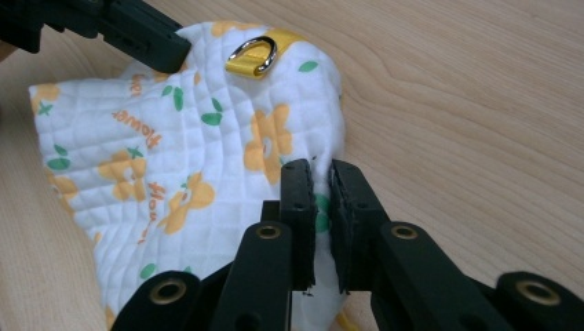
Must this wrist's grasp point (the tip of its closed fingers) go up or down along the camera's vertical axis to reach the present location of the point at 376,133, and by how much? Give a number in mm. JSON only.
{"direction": "up", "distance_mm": 27}

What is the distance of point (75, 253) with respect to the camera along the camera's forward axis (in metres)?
0.161

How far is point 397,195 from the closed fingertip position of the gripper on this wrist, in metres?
0.058

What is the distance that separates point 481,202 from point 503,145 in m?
0.035

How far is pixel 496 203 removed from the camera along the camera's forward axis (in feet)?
0.457

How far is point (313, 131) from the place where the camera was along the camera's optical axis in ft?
0.319

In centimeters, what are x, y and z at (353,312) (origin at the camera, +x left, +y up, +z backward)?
(-2.7, -6.2, -12.7)

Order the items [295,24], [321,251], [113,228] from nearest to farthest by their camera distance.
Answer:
[321,251] < [113,228] < [295,24]

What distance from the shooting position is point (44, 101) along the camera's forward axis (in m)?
0.144

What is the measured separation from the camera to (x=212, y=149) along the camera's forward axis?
12.2 centimetres

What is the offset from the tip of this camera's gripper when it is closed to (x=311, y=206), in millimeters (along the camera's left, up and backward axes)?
(4, -2, 35)

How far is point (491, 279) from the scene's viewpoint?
4.92 inches

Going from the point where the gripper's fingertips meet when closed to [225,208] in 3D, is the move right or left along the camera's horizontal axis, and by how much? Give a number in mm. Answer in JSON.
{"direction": "left", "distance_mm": 30}

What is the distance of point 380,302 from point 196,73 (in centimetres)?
12.4

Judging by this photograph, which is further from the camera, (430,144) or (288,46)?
(430,144)

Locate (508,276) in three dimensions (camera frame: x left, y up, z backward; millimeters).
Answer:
(-42, -21, -57)

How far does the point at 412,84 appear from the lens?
0.591 feet

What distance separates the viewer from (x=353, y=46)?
0.669 feet

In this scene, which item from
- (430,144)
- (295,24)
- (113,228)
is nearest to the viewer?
(113,228)

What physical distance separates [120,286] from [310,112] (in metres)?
0.089

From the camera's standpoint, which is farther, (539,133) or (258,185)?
(539,133)

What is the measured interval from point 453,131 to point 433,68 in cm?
4.8

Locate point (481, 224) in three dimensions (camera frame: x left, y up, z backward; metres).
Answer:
(-0.087, -0.026, -0.136)

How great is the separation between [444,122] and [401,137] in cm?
2.5

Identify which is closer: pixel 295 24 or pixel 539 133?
pixel 539 133

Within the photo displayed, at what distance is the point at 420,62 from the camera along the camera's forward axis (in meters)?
0.187

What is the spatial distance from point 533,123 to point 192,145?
6.81 inches
